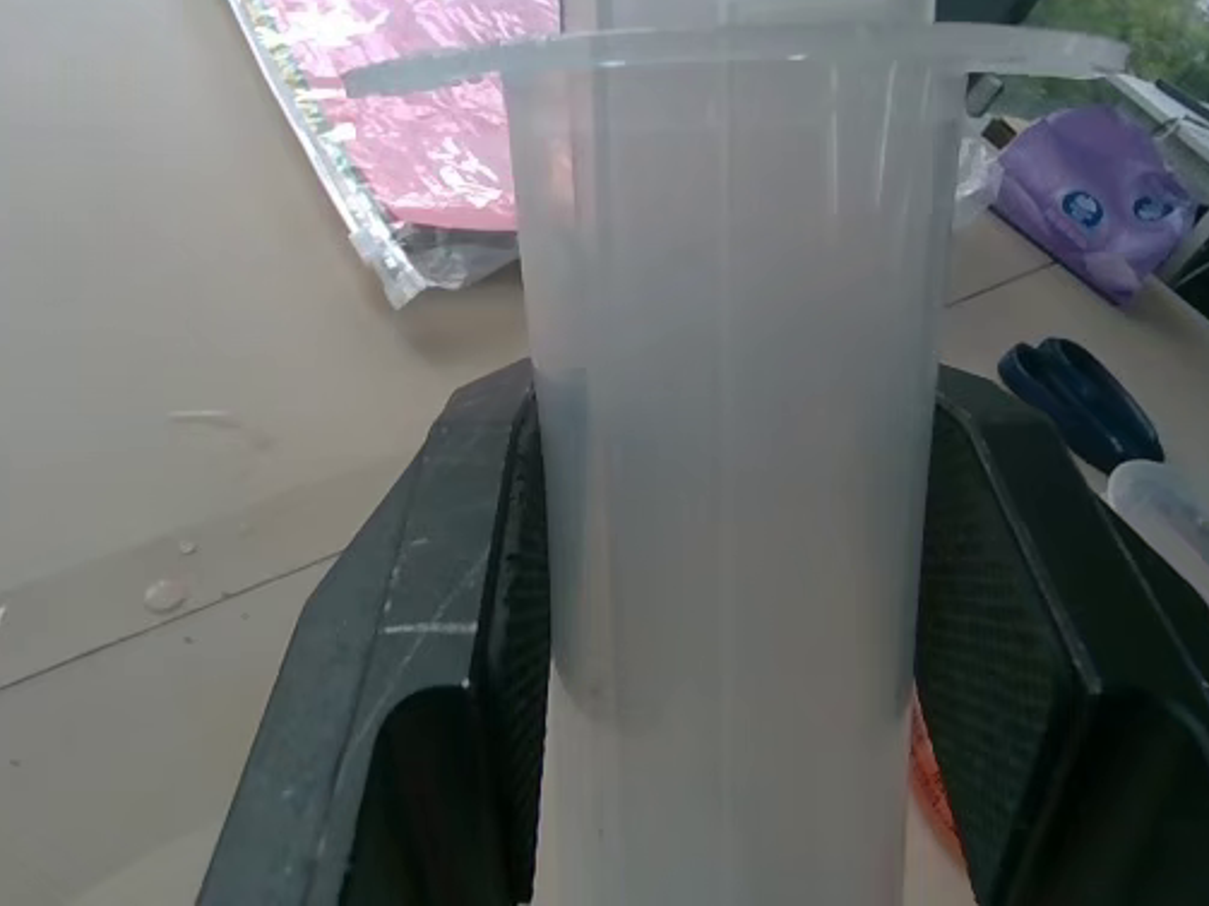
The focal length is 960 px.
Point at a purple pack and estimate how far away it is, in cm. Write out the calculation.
Location: (1087, 191)
Edges: (1021, 132), (1171, 249)
Size in the image = sqrt((1171 - 1021)^2 + (249 - 132)^2) = 190 px
True size: about 11.4 cm
Distance from the camera = focal length * true size / size in the image = 960 * 11.4 / 190 = 57.6 cm
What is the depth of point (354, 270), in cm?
28.8
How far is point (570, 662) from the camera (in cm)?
8.5
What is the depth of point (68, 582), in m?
0.180
